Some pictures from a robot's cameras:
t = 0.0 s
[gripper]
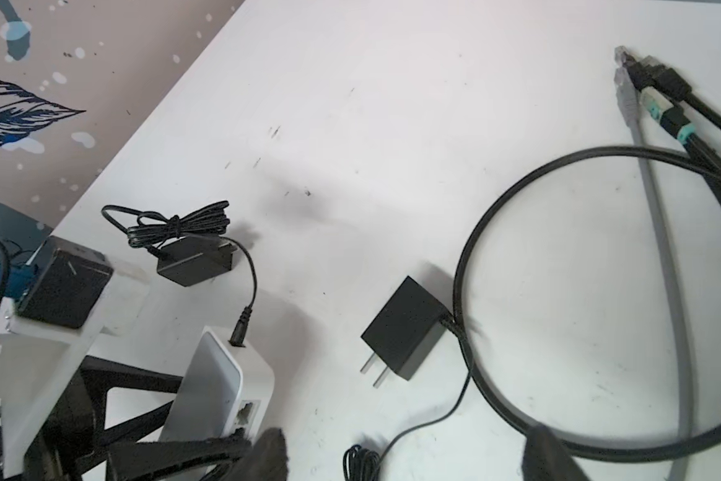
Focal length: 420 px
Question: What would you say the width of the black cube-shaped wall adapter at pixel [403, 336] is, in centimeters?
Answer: 4.8 cm

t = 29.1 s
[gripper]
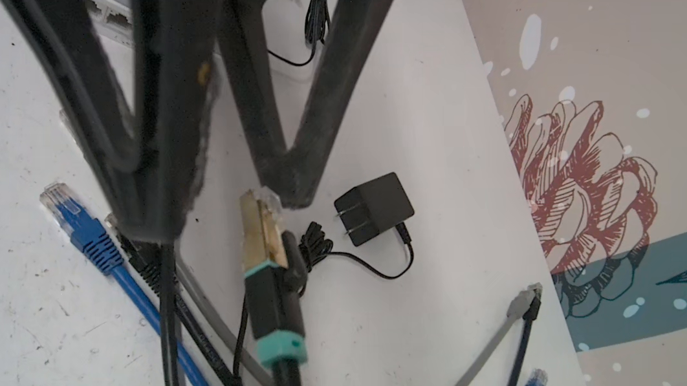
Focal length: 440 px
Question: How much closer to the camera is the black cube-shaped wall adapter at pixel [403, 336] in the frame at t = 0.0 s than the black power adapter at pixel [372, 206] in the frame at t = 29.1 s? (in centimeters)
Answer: 4.0 cm

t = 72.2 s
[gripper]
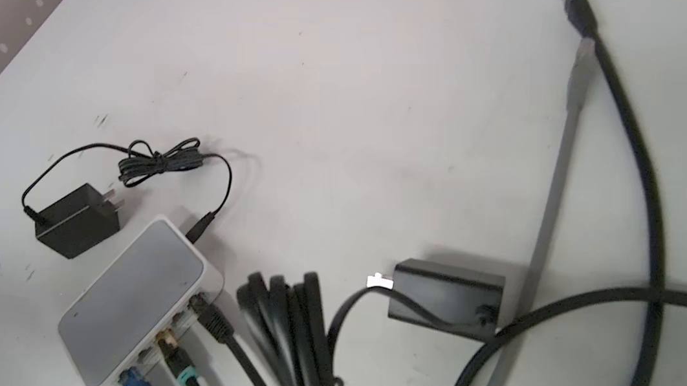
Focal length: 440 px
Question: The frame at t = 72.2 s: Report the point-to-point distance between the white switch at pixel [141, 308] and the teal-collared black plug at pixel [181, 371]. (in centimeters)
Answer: 4.9 cm

